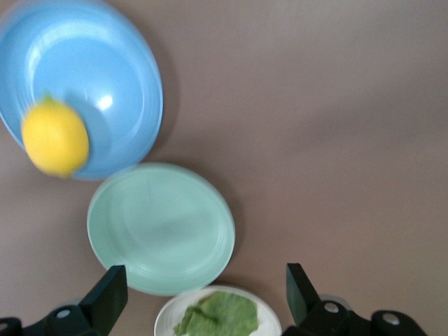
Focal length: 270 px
Q1. If we only count the gripper's forward direction, how far is the lemon at (53, 138) from the fingertips (cm)?
A1. 13.7cm

Q2. to point at the beige plate at (164, 324) how must the gripper move in left right and up down
Report lengths in cm.
A2. Left: 8.2cm; down: 20.9cm

Q3. How far left/right must the TCP travel to sit in line with the lemon at (53, 138) (cm)?
A3. Left: 17.3cm

Q4. Along the gripper's pointing direction, would the blue plate at (81, 84) lie beyond a 30cm advance?
A4. No

Q5. left or right for the blue plate at (81, 84)
A5. Left

Q6. Question for the scene: gripper goes 10cm ahead in its facing direction — is the beige plate at (164, 324) still beyond it?
A6. Yes

Q7. From the gripper's perspective, how far above or below its aim is the blue plate at (81, 84) (cm)?
A7. Up: 14.0cm

Q8. Which way, up or down in its own camera frame, should the end effector shift to point directly at the lemon at (53, 138)?
A8. Up

